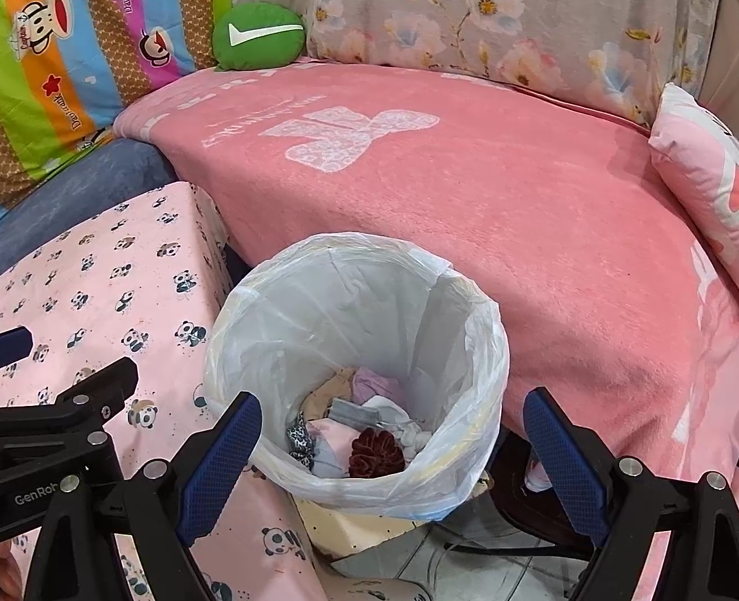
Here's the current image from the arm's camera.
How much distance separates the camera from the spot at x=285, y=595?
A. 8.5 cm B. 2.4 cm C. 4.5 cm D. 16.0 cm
D
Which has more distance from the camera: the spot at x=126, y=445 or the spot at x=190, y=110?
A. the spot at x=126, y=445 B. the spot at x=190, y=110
B
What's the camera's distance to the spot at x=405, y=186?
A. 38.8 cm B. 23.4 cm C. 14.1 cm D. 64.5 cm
A
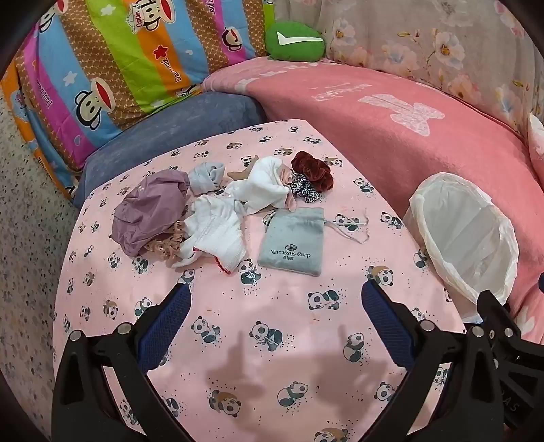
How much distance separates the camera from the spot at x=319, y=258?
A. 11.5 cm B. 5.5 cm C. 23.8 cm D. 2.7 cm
C
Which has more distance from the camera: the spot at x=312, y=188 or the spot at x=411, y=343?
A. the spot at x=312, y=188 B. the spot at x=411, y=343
A
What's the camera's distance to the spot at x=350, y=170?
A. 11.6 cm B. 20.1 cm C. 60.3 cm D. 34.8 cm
D
